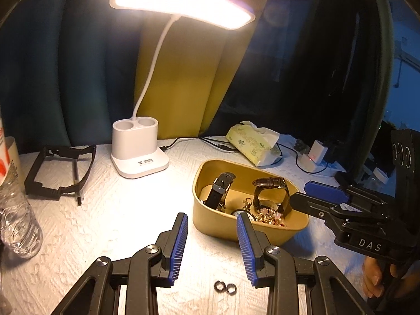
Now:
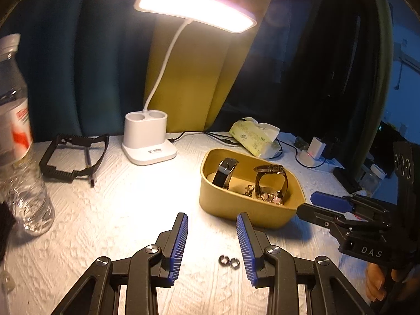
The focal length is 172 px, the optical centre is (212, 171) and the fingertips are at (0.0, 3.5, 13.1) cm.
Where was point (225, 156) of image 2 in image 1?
[221, 169]
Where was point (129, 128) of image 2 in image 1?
[117, 138]
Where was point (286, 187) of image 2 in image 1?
[288, 200]
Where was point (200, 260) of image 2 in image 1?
[194, 287]
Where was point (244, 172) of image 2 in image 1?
[241, 185]
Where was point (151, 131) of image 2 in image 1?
[140, 140]
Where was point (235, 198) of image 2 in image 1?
[232, 220]
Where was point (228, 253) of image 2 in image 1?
[224, 278]
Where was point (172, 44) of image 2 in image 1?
[159, 43]
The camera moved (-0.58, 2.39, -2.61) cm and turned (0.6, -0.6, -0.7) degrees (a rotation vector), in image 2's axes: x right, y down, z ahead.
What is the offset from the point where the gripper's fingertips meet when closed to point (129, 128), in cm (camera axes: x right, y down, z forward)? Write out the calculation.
In image 1: (117, 138)
Lens distortion: significant, but it mostly cancels in the depth
Corrected for the turn = (117, 138) rotated by (-0.6, 0.6, 0.7) degrees = (120, 139)
Shift in y = 139 - 128 = 11 px
Pixels from centre = 139 - 171 = -32 px
Depth = (focal length * move down - pixels from centre * move ahead) / shift = (172 * 2.39 - (-32) * (-2.61)) / 11 = (411.08 - 83.52) / 11 = 327.56 / 11 = 29.8 cm
Right of the camera ~ -16.0 cm
Down from the camera ~ -8.4 cm
From the fingertips = (right, down, depth) - fingertips = (-16.0, -8.4, 29.8) - (0.0, 3.5, 13.1) = (-16.0, -11.9, 16.7) cm
Is that point where the fingertips would close? no
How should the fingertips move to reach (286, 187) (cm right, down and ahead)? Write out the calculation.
In image 1: (288, 200)
Lens distortion: too large to triangulate
Depth by eye ~ 27.4 cm
Right of the camera ~ 12.8 cm
Down from the camera ~ 2.6 cm
From the fingertips = (right, down, depth) - fingertips = (12.8, 2.6, 27.4) - (0.0, 3.5, 13.1) = (12.8, -0.9, 14.3) cm
Is that point where the fingertips would close? no
